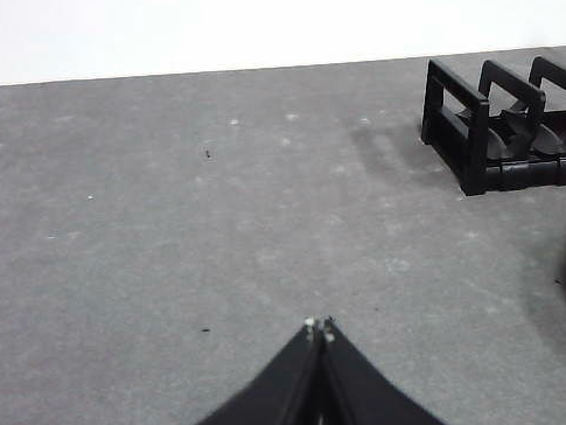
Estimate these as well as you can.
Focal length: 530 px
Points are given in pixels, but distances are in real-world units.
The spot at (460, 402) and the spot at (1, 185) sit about 16 inches from each other.
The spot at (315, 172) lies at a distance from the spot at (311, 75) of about 11 inches.
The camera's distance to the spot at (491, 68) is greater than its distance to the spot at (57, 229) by 3 inches.
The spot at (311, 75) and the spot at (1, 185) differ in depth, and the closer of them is the spot at (1, 185).
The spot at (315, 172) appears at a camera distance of 19 inches.
